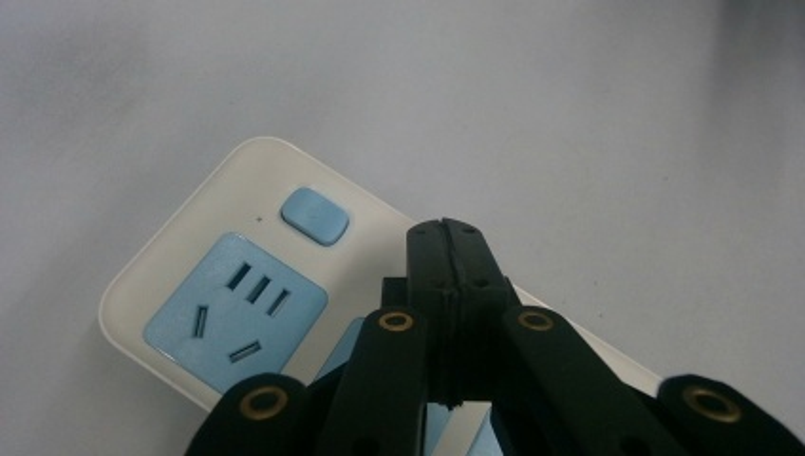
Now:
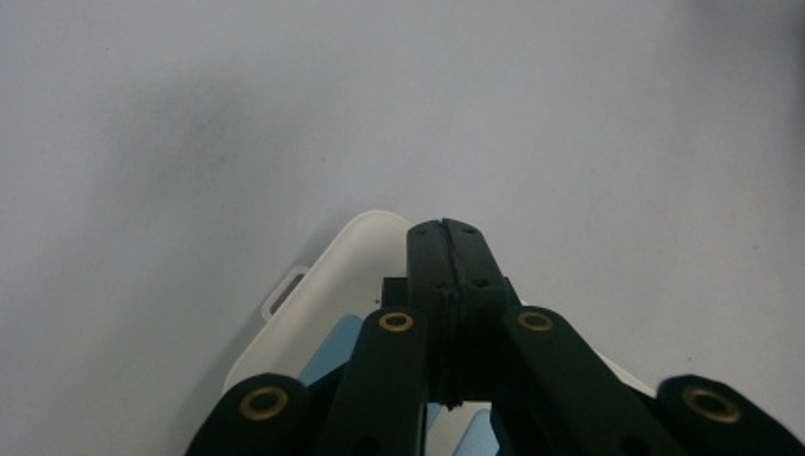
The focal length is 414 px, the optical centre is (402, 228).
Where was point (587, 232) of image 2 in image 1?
[499, 167]
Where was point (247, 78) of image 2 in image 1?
[157, 27]
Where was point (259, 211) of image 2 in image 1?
[166, 154]
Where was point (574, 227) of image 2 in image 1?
[485, 162]
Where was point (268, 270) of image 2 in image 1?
[174, 209]
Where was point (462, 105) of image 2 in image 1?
[376, 49]
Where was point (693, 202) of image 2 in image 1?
[607, 137]
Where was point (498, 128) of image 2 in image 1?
[412, 70]
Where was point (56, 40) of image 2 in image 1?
out of view
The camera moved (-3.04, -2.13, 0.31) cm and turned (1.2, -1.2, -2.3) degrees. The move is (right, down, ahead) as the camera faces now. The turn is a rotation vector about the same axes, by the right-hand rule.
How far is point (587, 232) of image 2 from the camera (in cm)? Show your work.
Same point in image 1: (499, 167)
Lens distortion: small
With the camera's turn undone = (499, 167) rotated by (-1.2, 1.2, 2.3) degrees = (510, 180)
Parallax in x = 510 - 587 = -77 px
Pixels from centre = 510 - 402 = 108 px
Depth = (focal length · move right - pixels from centre · move ahead) / parallax = (414 · (-3.04) - 108 · 0.31) / (-77) = (-1258.56 - 33.48) / (-77) = -1292.04 / (-77) = 16.8 cm
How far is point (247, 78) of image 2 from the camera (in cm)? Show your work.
Same point in image 1: (157, 27)
Lens distortion: small
With the camera's turn undone = (157, 27) rotated by (-1.2, 1.2, 2.3) degrees = (179, 31)
Parallax in x = 179 - 247 = -68 px
Pixels from centre = 179 - 402 = -223 px
Depth = (focal length · move right - pixels from centre · move ahead) / parallax = (414 · (-3.04) - (-223) · 0.31) / (-68) = (-1258.56 - (-69.13)) / (-68) = -1189.43 / (-68) = 17.5 cm
